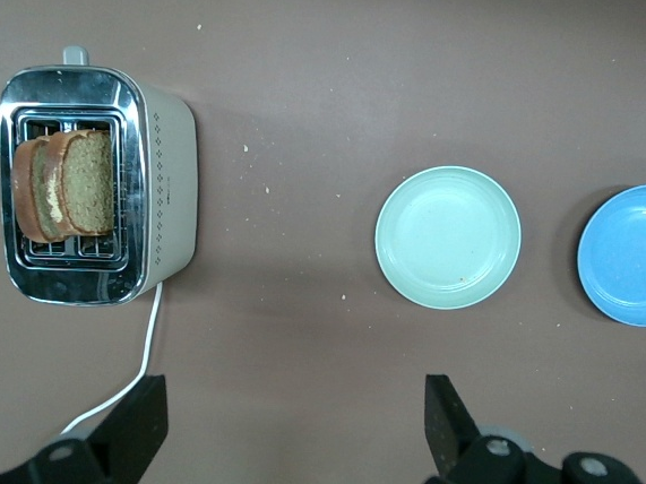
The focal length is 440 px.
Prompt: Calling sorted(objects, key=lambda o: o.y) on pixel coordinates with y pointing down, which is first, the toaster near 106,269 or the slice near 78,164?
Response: the slice

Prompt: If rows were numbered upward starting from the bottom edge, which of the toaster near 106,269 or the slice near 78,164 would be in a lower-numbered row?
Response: the toaster

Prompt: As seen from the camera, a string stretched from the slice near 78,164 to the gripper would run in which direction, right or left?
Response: right

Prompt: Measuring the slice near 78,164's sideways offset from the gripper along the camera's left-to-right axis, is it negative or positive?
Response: negative

